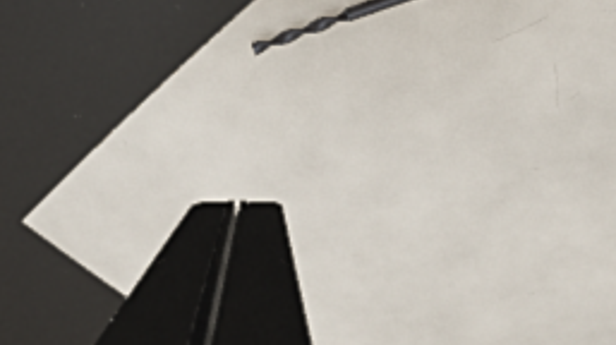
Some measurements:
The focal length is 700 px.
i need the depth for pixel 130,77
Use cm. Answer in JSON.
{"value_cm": 127.4}

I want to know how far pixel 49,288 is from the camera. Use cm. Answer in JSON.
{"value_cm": 165.3}

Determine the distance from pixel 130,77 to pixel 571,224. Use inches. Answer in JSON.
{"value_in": 43.9}

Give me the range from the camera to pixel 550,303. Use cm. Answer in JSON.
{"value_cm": 29.9}

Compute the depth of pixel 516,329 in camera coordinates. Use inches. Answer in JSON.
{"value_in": 12.2}

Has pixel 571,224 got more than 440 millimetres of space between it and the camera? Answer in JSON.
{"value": false}

